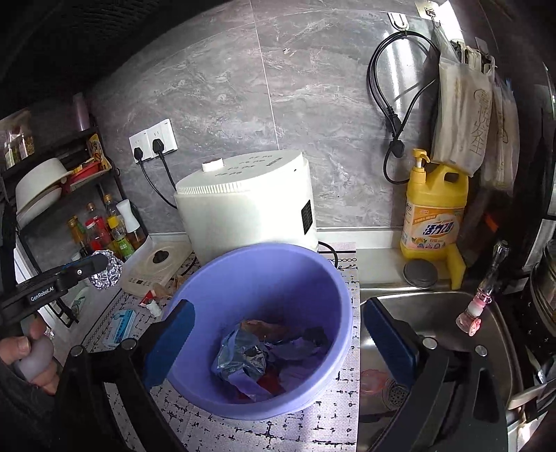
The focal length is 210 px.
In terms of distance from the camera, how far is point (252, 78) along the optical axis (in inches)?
13.72

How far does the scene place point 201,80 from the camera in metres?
0.363

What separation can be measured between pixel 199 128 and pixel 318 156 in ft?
0.937

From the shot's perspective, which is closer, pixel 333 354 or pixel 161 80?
pixel 333 354

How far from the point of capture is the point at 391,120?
32.1cm

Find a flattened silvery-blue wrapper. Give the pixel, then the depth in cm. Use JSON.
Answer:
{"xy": [243, 355], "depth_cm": 21.3}

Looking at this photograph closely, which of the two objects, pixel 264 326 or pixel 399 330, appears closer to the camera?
pixel 399 330

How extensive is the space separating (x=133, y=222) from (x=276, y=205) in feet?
1.868

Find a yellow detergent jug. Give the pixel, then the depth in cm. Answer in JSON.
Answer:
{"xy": [434, 212], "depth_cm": 33.6}

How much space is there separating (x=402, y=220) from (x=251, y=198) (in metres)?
0.384

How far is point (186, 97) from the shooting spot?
15.40 inches

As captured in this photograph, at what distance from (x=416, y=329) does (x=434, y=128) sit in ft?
1.452

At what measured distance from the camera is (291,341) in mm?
237

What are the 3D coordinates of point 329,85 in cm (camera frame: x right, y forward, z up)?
(10.0, 32.9, 29.8)

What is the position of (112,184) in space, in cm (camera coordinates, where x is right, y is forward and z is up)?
(-59.5, 57.6, 19.3)

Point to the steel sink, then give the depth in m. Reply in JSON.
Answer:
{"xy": [434, 313], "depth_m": 0.354}

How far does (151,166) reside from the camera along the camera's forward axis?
51.5cm

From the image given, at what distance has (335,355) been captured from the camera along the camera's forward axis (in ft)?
0.431

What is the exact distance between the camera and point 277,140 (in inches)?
16.51

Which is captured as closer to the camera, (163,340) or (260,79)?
(163,340)
